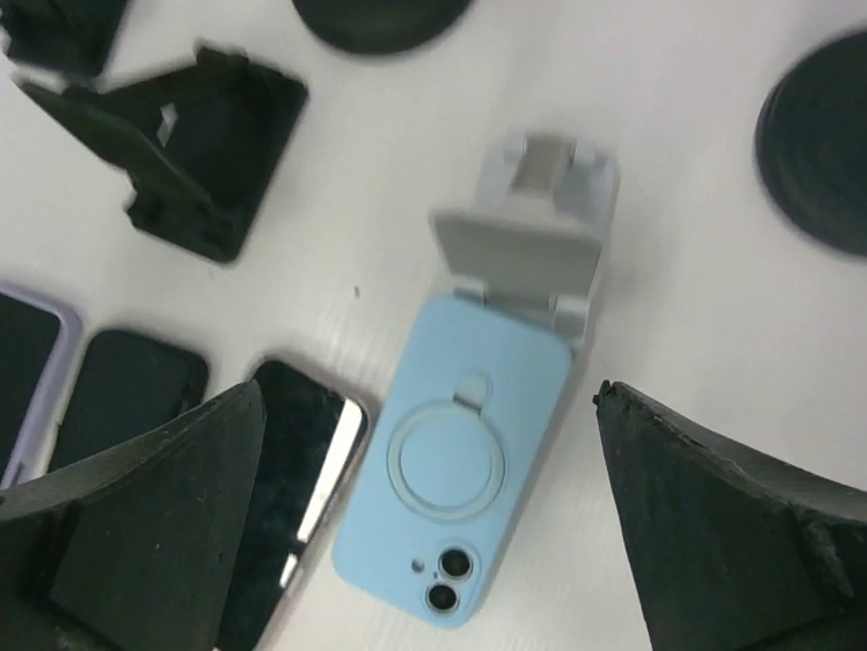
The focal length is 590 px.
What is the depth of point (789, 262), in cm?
27.7
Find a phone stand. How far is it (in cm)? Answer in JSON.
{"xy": [193, 128], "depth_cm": 33.4}
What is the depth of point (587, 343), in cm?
28.9
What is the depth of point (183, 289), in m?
0.331
